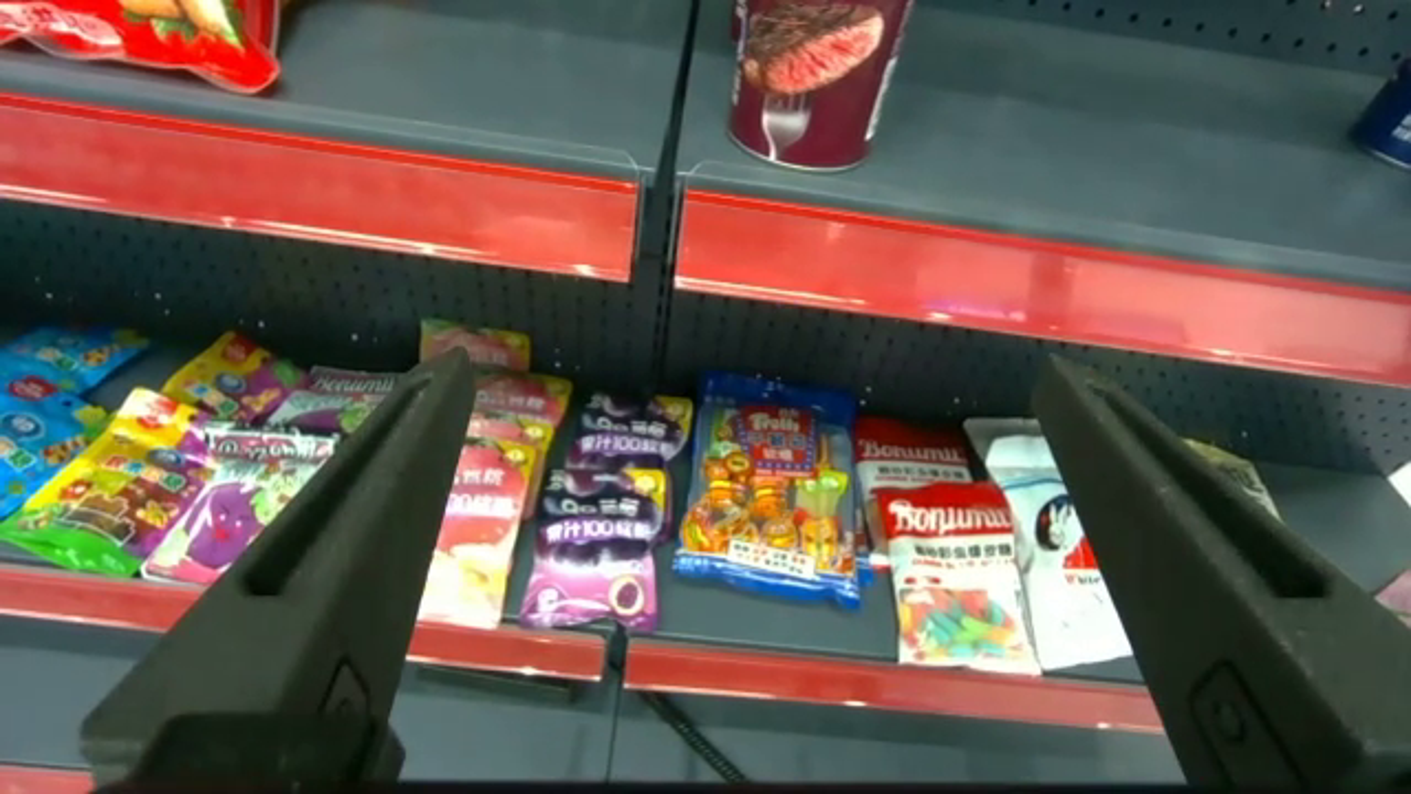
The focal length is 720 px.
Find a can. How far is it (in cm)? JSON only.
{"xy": [821, 45], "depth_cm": 27.3}
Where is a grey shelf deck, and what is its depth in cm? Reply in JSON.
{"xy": [1110, 142], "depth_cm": 37.6}
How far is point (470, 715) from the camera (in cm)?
89.1
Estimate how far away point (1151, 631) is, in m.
0.099
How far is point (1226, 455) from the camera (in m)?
0.810
